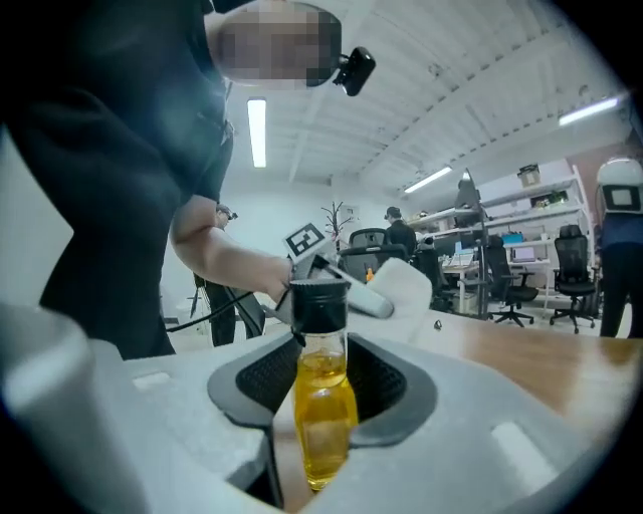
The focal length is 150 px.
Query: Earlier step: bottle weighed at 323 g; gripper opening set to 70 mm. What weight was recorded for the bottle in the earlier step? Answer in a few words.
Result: 323 g
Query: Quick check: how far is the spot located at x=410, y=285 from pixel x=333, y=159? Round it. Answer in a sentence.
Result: The distance is about 10 feet.
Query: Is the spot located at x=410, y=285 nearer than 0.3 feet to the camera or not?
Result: No
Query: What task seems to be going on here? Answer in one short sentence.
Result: A bottle of yellow liquid is being picked up or moved with a gripper.
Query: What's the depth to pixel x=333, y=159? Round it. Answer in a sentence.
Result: That's 9 feet.
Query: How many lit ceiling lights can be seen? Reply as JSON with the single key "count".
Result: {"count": 3}
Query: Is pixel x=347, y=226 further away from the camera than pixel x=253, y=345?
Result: Yes
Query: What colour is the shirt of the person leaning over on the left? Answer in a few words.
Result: Black
